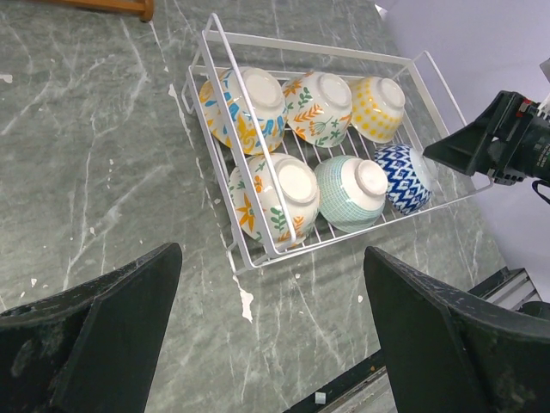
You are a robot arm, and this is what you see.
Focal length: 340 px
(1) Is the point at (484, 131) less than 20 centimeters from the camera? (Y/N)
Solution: N
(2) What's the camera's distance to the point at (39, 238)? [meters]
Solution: About 0.316 meters.
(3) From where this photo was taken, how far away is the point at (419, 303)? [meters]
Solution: I'd estimate 0.090 meters.
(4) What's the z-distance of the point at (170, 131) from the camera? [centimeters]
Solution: Maybe 42.7 centimeters.
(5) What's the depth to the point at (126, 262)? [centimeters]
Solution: About 34.6 centimeters.
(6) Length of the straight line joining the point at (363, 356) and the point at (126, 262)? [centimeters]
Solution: It comes to 32.1 centimeters.
